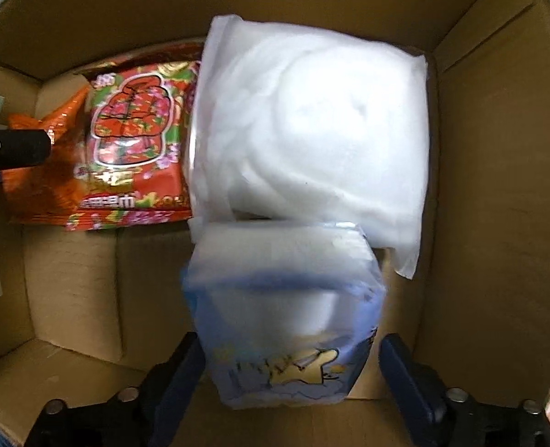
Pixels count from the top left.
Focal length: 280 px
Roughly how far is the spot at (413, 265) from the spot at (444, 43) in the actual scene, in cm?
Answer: 13.6
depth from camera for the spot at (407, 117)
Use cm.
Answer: 9.8
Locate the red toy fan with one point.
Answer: Not in view
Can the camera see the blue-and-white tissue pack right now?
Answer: Yes
